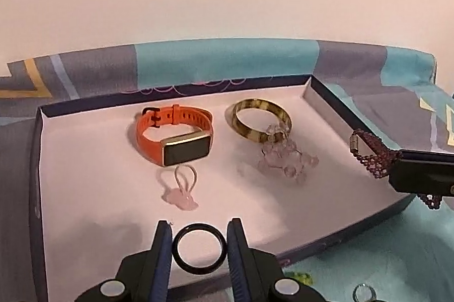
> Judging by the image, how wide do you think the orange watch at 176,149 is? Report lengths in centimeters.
6.2 cm
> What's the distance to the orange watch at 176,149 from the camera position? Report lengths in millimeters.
242 mm
